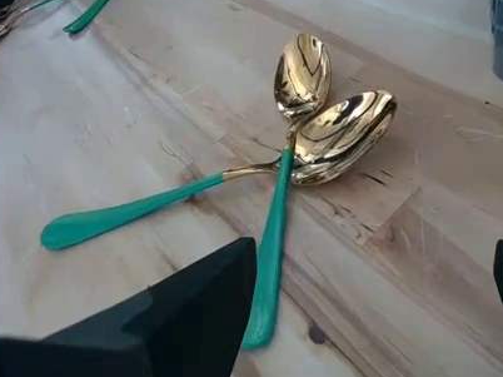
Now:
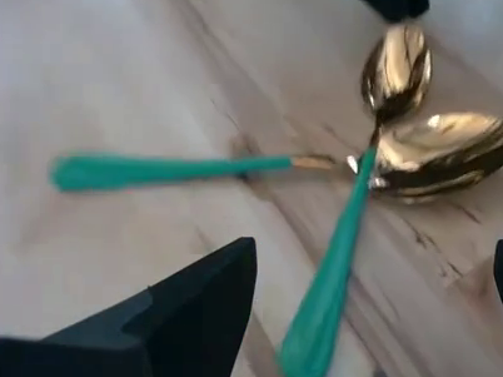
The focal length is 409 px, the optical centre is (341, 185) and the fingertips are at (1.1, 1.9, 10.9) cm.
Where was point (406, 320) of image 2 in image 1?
[332, 280]
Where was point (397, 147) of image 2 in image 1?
[302, 142]
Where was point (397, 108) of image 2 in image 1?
[305, 107]
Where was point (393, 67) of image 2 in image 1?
[295, 75]
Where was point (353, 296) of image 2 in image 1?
[286, 271]
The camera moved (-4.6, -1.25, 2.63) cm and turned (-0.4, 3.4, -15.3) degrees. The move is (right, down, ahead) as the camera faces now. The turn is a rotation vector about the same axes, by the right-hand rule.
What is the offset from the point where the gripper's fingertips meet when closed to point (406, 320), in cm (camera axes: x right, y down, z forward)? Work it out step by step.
Match in image 1: (332, 280)
Lens distortion: small
Corrected for the turn = (332, 280) rotated by (0.4, -3.4, 15.3) degrees = (283, 268)
Parallax in x = 283 − 406 = -123 px
Pixels from centre = 283 − 341 = -58 px
Depth = (focal length × move right − pixels from centre × move ahead) / parallax = (409 × (-4.6) − (-58) × 2.63) / (-123) = (-1881.4 − (-152.54)) / (-123) = -1728.86 / (-123) = 14.1 cm
Right of the camera = (x − centre x) × depth / focal length = (406 − 341) × 14.1 / 409 = 2.2 cm
Down from the camera = (y − centre y) × depth / focal length = (320 − 185) × 14.1 / 409 = 4.7 cm
Offset = (right, down, depth) − fingertips = (2.2, 4.7, 14.1) − (1.1, 1.9, 10.9) = (1.1, 2.8, 3.2) cm
Between the fingers? no
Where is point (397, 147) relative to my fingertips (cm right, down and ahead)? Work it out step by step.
Match in image 1: (302, 142)
Lens distortion: small
Corrected for the turn = (302, 142) rotated by (0.4, -3.4, 15.3) degrees = (291, 127)
Parallax in x = 291 − 397 = -106 px
Pixels from centre = 291 − 341 = -50 px
Depth = (focal length × move right − pixels from centre × move ahead) / parallax = (409 × (-4.6) − (-50) × 2.63) / (-106) = (-1881.4 − (-131.5)) / (-106) = -1749.9 / (-106) = 16.5 cm
Right of the camera = (x − centre x) × depth / focal length = (397 − 341) × 16.5 / 409 = 2.3 cm
Down from the camera = (y − centre y) × depth / focal length = (147 − 185) × 16.5 / 409 = -1.5 cm
Offset = (right, down, depth) − fingertips = (2.3, -1.5, 16.5) − (1.1, 1.9, 10.9) = (1.2, -3.4, 5.6) cm
Between the fingers? no
